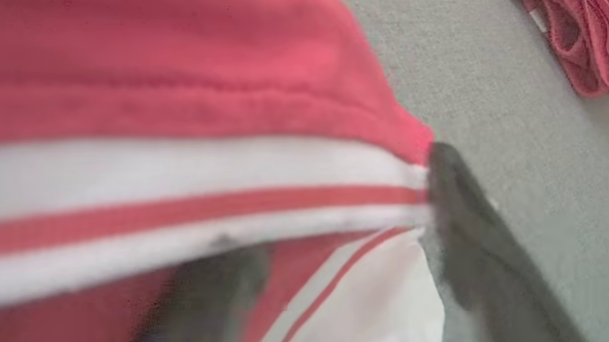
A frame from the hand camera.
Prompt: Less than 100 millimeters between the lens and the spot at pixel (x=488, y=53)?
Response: no

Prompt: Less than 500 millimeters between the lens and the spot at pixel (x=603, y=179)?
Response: yes

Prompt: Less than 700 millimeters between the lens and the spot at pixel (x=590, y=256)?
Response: yes

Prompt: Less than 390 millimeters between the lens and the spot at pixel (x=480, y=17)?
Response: yes

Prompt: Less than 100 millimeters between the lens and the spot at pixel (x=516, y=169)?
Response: no

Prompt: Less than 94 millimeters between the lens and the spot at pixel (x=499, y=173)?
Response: no

